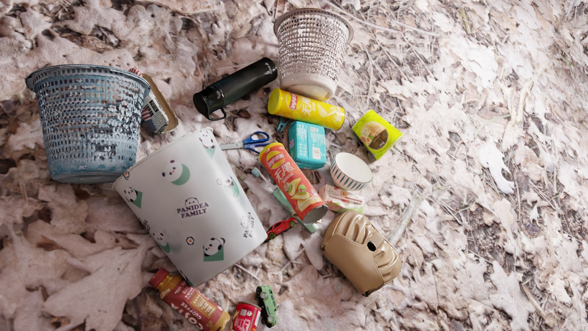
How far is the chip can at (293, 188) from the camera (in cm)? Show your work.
Edge pixels: (266, 145), (319, 220)
Real size parallel to the image plane ≈ 22.1 cm
Apparent size = sqrt((319 - 266)^2 + (220 - 145)^2) = 92 px
Focal length ≈ 420 px
Depth = focal length * real size / apparent size = 420 * 22.1 / 92 = 100.9 cm
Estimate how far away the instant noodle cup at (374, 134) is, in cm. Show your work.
Edge pixels: (361, 116), (390, 148)
Real size parallel to the image plane ≈ 12.5 cm
Apparent size = sqrt((390 - 361)^2 + (148 - 116)^2) = 43 px
Depth = focal length * real size / apparent size = 420 * 12.5 / 43 = 122.1 cm
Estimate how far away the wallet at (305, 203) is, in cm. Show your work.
Edge pixels: (292, 188), (315, 222)
Real size parallel to the image plane ≈ 10.4 cm
Apparent size = sqrt((315 - 292)^2 + (222 - 188)^2) = 41 px
Depth = focal length * real size / apparent size = 420 * 10.4 / 41 = 106.5 cm
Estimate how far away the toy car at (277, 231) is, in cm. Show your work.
Edge pixels: (262, 242), (296, 223)
Real size parallel to the image plane ≈ 9.2 cm
Apparent size = sqrt((296 - 262)^2 + (242 - 223)^2) = 39 px
Depth = focal length * real size / apparent size = 420 * 9.2 / 39 = 99.1 cm
